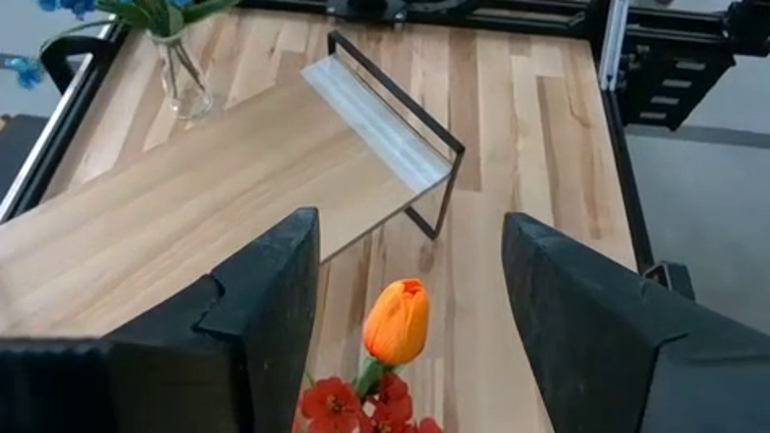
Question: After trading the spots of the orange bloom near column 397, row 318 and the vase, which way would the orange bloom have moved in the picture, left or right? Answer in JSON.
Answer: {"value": "left"}

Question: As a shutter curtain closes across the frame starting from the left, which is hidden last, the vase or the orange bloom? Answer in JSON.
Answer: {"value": "the orange bloom"}

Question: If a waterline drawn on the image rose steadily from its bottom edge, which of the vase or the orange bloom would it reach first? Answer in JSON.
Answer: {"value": "the orange bloom"}

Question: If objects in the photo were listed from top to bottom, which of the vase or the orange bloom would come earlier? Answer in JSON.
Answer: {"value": "the vase"}

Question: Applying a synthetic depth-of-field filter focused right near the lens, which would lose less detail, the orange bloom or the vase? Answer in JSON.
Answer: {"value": "the orange bloom"}

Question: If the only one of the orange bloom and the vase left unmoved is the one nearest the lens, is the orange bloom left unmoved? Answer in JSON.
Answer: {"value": "yes"}

